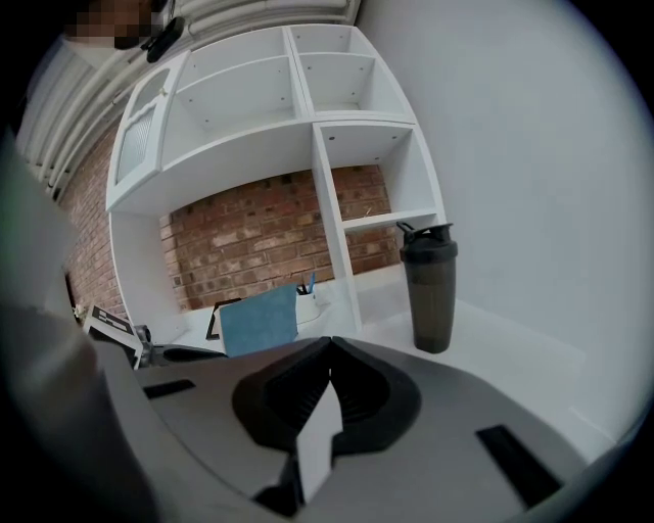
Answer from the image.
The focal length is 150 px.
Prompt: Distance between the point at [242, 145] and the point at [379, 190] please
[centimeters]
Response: About 54.1 cm.

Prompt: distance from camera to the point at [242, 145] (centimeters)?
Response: About 29.4 cm.

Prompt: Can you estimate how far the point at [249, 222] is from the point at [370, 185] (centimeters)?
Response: About 52.5 cm.

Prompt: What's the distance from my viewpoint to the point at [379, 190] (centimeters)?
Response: About 62.2 cm.

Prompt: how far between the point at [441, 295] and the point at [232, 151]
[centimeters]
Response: About 53.4 cm.

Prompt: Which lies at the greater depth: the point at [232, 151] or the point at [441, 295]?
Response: The point at [232, 151].

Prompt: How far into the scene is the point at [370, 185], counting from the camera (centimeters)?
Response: About 61.4 cm.

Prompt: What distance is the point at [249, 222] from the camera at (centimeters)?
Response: About 56.9 cm.

